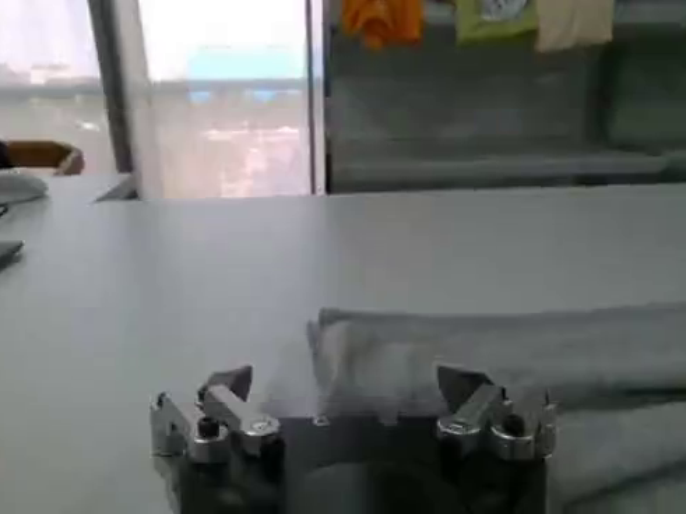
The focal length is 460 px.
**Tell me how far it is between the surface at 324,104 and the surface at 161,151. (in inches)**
36.3 in

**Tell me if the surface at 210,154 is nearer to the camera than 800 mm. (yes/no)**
no

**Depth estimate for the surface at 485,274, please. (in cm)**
38.0 cm

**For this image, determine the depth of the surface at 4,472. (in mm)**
182 mm

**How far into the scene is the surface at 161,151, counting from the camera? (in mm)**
1680 mm

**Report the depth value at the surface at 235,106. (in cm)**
164.4 cm

